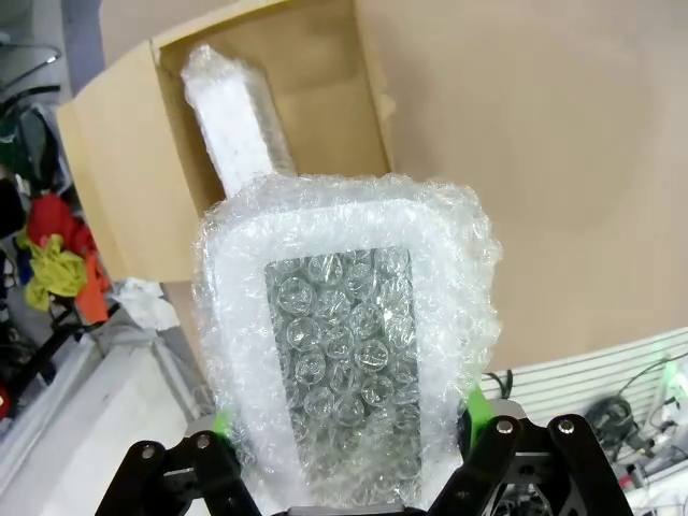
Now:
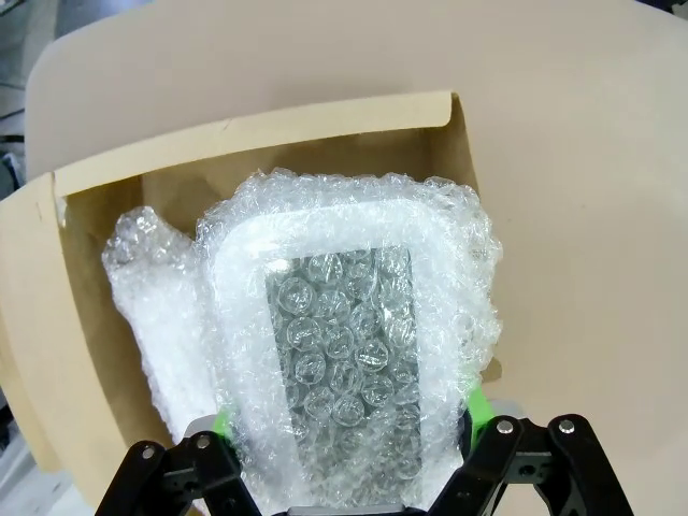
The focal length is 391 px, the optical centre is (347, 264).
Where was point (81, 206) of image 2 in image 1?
[168, 51]
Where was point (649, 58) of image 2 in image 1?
out of view
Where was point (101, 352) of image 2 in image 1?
[177, 130]
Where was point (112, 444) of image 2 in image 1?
[180, 190]
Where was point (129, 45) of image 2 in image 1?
out of view
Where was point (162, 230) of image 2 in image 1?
[214, 54]
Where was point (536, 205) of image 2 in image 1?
[430, 34]
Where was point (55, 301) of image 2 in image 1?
[150, 106]
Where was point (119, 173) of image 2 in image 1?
[192, 30]
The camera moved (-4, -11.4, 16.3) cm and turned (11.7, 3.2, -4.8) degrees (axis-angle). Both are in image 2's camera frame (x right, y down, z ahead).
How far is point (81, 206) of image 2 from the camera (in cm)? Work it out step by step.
Match in image 1: (168, 51)
Lens distortion: too large to triangulate
Depth ≈ 15.9 cm
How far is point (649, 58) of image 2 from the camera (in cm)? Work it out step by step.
Match in image 1: out of view, so can't triangulate
Depth ≈ 19.5 cm
